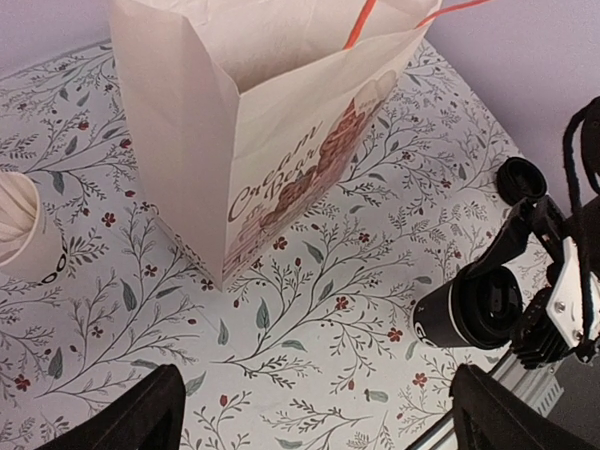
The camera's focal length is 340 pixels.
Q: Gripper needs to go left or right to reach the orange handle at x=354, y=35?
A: Right.
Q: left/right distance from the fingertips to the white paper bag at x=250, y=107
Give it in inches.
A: Left: 1.0in.
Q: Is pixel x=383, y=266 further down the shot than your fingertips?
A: No.
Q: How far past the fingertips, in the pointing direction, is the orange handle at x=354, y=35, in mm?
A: 88mm.
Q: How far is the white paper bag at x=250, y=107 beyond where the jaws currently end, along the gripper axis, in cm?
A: 6.2cm.
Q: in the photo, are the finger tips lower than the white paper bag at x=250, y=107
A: Yes.
